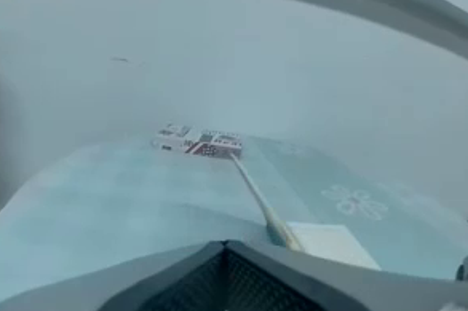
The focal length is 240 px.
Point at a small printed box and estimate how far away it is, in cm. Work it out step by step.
Pixel: (174, 137)
Edges: (156, 134), (241, 148)
Apparent size = √((241 − 156)² + (148 − 134)²) = 86 px
Physical size ≈ 25.6 cm
Distance = focal length × physical size / apparent size = 240 × 25.6 / 86 = 71.4 cm
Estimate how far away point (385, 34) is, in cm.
90.4
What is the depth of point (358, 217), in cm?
43.7
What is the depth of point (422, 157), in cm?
103.3
